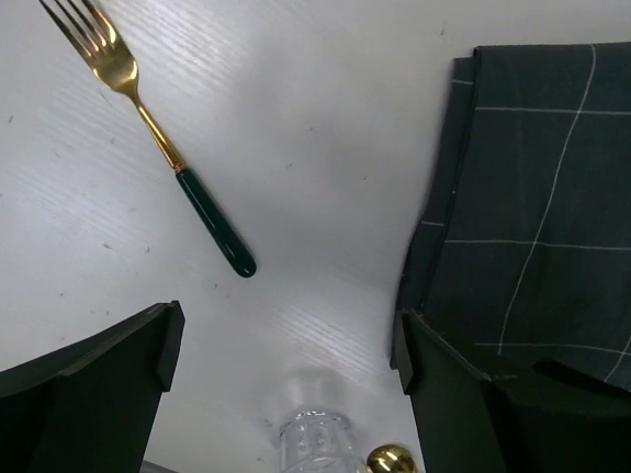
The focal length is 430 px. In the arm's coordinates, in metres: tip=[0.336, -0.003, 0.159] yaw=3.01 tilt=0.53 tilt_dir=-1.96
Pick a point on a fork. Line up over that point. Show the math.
Fork: at (117, 69)
Going straight down, the gripper lands at: (262, 212)
Offset right in the image: about -0.080 m
Offset up in the image: about 0.086 m
Image right, in the arm's axes = (cos(yaw), sin(yaw)) = (cos(3.01), sin(3.01)) = (-0.991, 0.131)
Image up, in the arm's axes = (-sin(yaw), cos(yaw)) = (-0.131, -0.991)
Move = offset right * image right + offset up * image up = -0.080 * (-0.991, 0.131) + 0.086 * (-0.131, -0.991) = (0.068, -0.096) m
Goal = tip + move = (0.336, -0.003) + (0.068, -0.096) = (0.404, -0.099) m
Distance to move = sqrt(0.068^2 + (-0.096)^2) = 0.118 m
Lined up to begin with (within 0.02 m)? 0.118 >= 0.02, so no
